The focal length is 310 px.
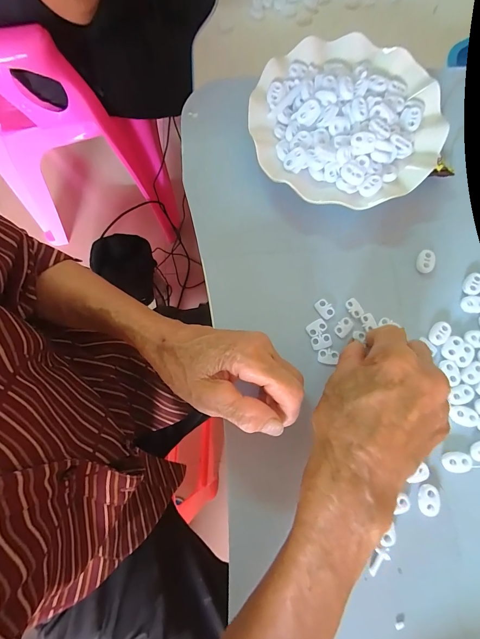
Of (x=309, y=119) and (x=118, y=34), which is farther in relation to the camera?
(x=118, y=34)

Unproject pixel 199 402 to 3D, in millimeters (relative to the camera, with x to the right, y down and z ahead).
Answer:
(-27, 55, 205)

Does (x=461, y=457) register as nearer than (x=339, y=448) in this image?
No

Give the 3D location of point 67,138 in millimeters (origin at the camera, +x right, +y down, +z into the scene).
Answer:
(-412, -433, 733)

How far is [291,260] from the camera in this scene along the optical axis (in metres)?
0.292

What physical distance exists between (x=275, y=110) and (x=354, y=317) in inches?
8.21

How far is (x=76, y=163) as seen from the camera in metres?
1.173

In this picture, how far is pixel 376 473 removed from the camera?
17.2cm

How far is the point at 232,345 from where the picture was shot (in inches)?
8.15

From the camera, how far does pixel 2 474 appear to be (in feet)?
0.608

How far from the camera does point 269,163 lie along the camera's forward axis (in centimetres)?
27.9

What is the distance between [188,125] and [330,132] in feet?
0.475

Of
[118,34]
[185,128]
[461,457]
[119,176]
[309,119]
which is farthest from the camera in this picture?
[119,176]

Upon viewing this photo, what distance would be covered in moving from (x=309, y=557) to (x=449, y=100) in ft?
1.407

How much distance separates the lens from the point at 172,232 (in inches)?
39.92

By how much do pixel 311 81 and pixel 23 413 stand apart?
0.374 meters

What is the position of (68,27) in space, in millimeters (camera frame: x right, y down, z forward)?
(-284, -484, 508)

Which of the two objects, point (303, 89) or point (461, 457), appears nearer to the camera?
point (461, 457)

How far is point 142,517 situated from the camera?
383 mm

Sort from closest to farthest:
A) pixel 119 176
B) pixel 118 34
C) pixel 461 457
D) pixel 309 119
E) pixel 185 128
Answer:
pixel 461 457
pixel 309 119
pixel 185 128
pixel 118 34
pixel 119 176

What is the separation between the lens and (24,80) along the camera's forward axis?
0.664 metres

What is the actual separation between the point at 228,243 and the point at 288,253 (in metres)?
0.058

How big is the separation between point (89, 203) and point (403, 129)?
4.248 feet
